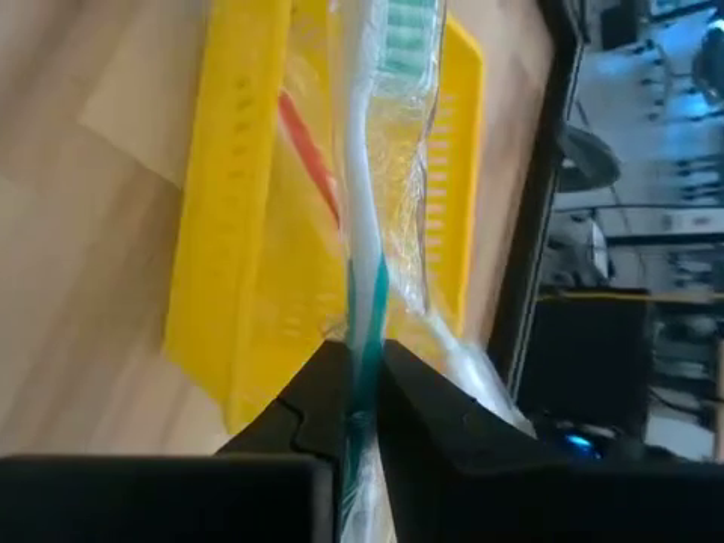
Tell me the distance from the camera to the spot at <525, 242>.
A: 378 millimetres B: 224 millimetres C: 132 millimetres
A: 378 millimetres
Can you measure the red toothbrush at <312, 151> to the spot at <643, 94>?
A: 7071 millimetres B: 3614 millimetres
B: 3614 millimetres
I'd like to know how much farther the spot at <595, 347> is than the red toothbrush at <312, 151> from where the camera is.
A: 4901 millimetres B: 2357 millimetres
B: 2357 millimetres
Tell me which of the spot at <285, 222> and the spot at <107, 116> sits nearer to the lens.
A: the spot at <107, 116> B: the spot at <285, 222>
A: the spot at <107, 116>
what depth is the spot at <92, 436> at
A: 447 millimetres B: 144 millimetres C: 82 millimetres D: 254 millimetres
B: 144 millimetres
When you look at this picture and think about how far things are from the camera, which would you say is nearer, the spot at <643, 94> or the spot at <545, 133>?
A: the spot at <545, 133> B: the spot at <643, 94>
A: the spot at <545, 133>
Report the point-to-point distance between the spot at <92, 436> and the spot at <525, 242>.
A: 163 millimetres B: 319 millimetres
B: 319 millimetres
